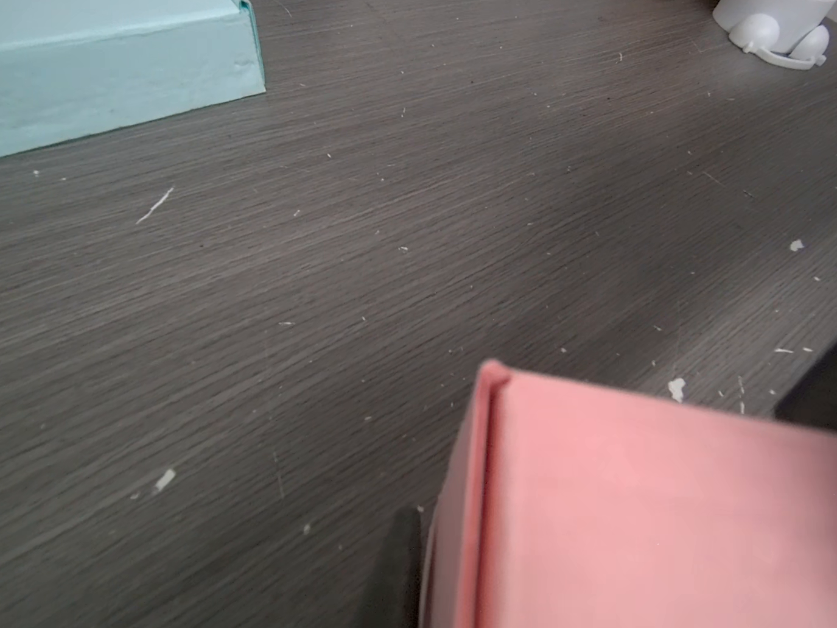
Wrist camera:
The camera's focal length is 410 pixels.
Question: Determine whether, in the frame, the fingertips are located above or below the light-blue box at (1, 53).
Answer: below

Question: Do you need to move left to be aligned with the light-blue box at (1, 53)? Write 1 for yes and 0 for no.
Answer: 1

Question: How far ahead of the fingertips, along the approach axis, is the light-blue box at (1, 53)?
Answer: roughly 0.132m

